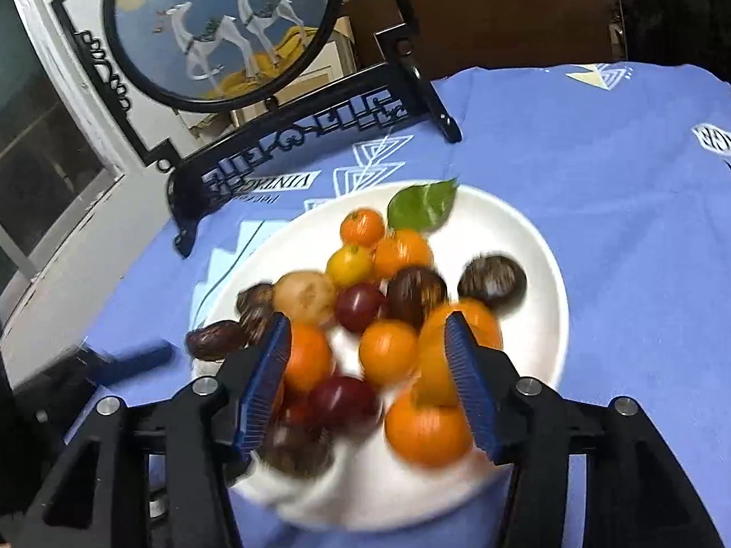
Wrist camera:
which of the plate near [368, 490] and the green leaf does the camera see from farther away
The green leaf
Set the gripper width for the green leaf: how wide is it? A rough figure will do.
51 mm
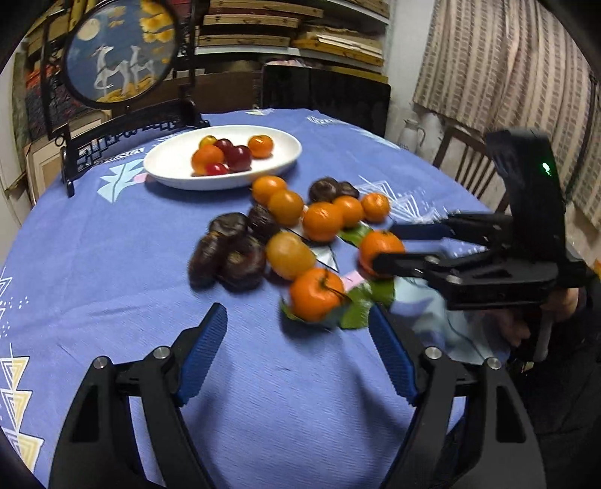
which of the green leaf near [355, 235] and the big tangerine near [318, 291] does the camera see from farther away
The green leaf
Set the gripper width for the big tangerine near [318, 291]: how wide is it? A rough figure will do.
41 mm
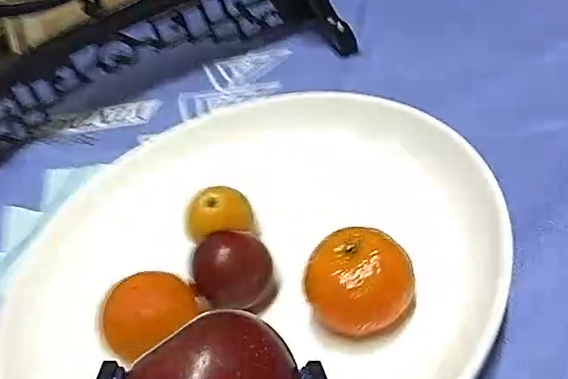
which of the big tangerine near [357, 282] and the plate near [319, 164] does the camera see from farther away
The plate
